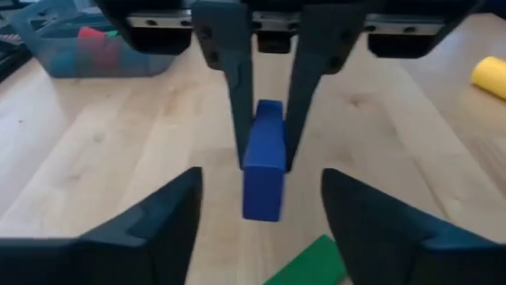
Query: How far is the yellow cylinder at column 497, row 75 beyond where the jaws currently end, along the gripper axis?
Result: 0.187 meters
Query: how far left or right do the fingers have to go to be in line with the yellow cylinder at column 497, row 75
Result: Right: 0.242 meters
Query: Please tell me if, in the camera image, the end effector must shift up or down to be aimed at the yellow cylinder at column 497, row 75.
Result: Up
